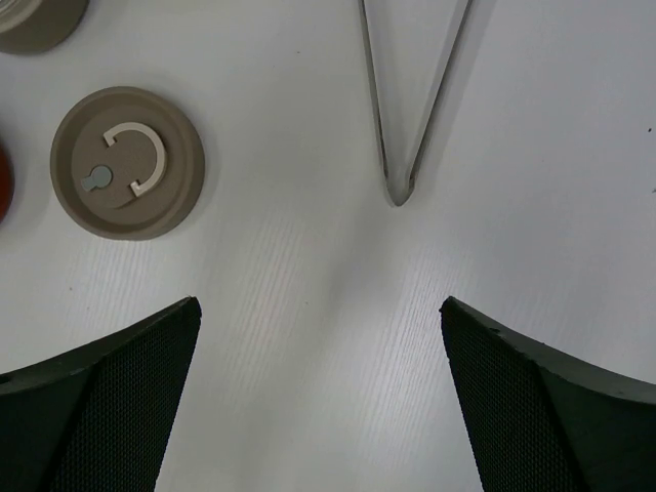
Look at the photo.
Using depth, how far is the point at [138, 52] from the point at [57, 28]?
60 millimetres
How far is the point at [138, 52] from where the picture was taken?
313 millimetres
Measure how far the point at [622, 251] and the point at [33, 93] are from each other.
469 millimetres
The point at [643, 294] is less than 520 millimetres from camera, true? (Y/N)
Y
